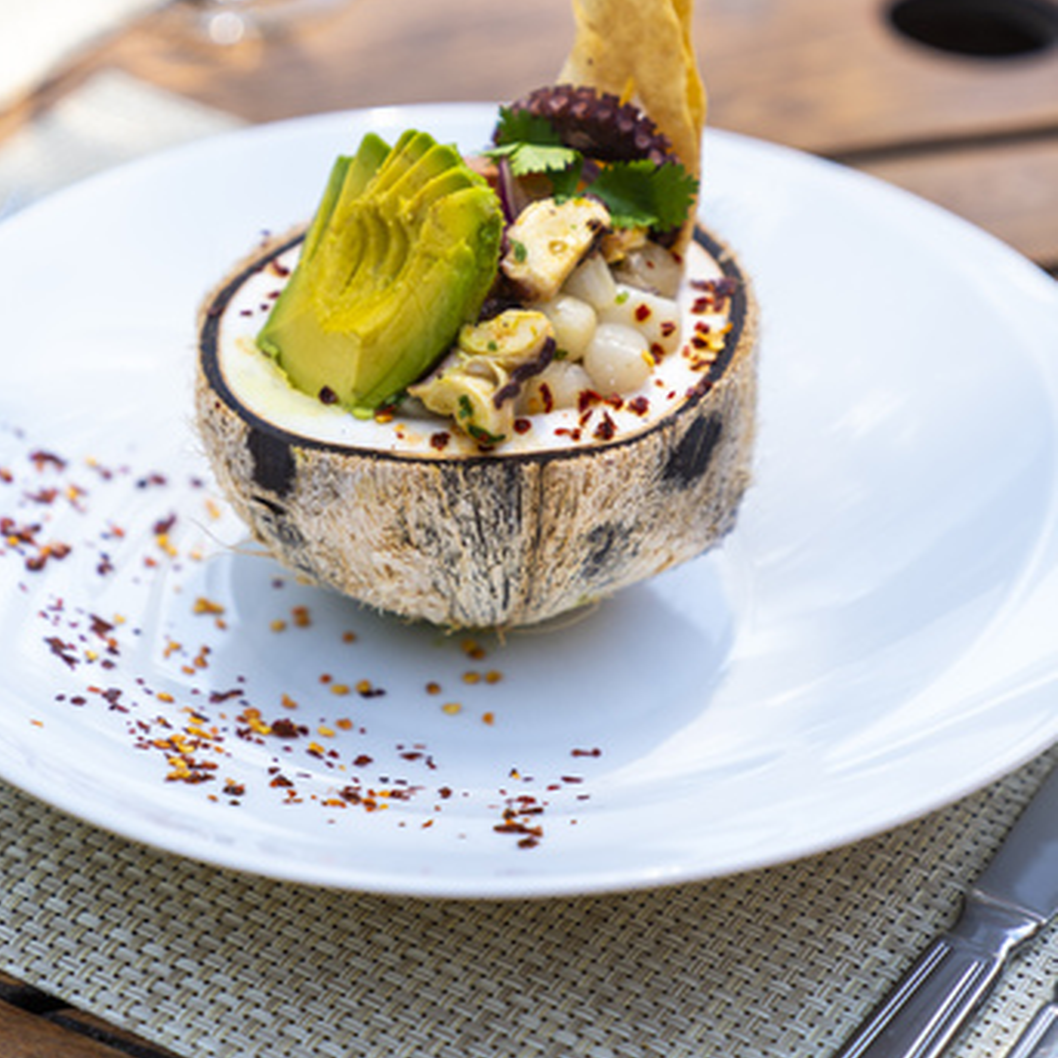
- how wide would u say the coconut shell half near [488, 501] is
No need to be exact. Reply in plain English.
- roughly 10 cm
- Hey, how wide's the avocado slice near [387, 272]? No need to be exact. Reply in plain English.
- Roughly 4 cm.
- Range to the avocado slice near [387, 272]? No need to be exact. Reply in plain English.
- It's 69 cm away.
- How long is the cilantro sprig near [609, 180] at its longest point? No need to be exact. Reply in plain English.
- I'd say 4 cm.
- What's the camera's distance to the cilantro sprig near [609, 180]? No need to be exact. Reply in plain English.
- Estimated at 72 cm.
